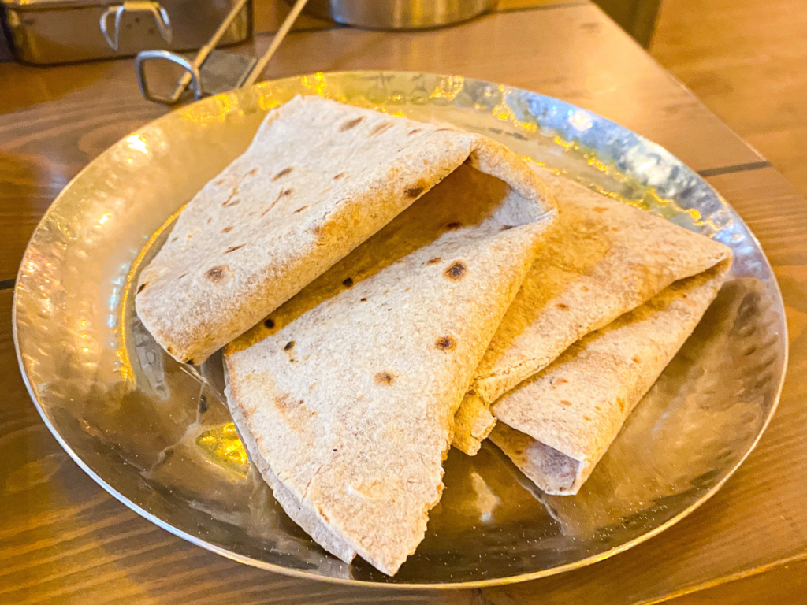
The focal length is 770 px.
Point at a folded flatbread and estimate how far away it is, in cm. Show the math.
Position in the image: (382, 364)
Edge pixels: (292, 518), (508, 154)
Apparent span = √((508 - 292)² + (518 - 154)²) = 423 px
Physical span ≈ 14.4 cm
Depth = focal length · physical span / apparent span = 770 · 14.4 / 423 = 26.2 cm
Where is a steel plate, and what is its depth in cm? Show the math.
Position in the image: (483, 495)
Edge pixels: (14, 321), (777, 382)
Apparent span = √((777 - 14)² + (382 - 321)²) = 765 px
Physical span ≈ 27.6 cm
Depth = focal length · physical span / apparent span = 770 · 27.6 / 765 = 27.8 cm
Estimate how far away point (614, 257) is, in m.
0.300
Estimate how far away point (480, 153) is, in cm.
27.1
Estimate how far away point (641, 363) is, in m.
0.275
